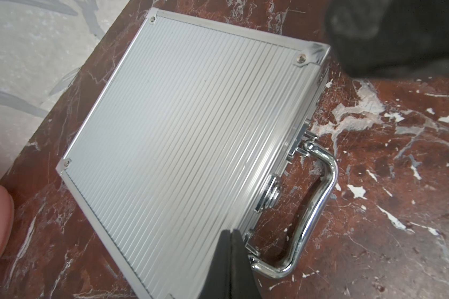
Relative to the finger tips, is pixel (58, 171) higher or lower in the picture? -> In the picture, pixel (58, 171) appears higher than the finger tips.
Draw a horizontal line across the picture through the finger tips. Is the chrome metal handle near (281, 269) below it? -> Yes.
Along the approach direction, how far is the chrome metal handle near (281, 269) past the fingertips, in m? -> Approximately 0.024 m.
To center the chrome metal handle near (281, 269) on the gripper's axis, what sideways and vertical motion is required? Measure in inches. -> Move the gripper 1.7 in to the right and 2.7 in down.
